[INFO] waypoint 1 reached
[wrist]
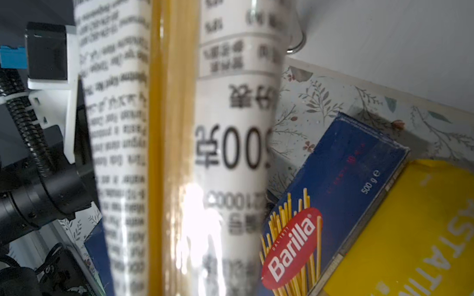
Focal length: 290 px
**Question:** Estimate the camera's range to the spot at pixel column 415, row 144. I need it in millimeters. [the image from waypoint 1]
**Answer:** approximately 321 millimeters

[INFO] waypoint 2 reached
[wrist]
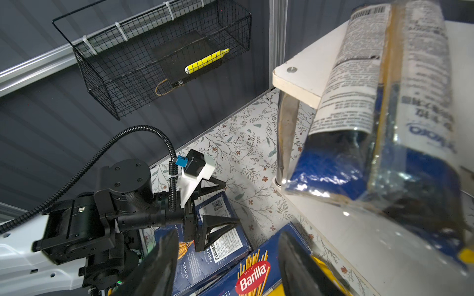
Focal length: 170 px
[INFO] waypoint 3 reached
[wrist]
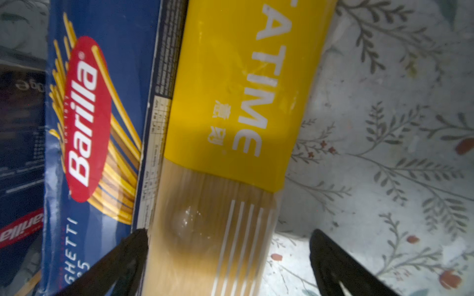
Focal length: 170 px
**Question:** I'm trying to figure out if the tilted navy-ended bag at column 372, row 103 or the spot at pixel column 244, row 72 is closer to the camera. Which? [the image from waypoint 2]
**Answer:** the tilted navy-ended bag at column 372, row 103

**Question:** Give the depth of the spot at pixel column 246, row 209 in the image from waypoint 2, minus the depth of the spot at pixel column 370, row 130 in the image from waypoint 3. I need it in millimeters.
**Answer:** 356 millimeters

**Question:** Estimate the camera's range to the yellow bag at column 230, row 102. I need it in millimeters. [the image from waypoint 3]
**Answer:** approximately 86 millimeters

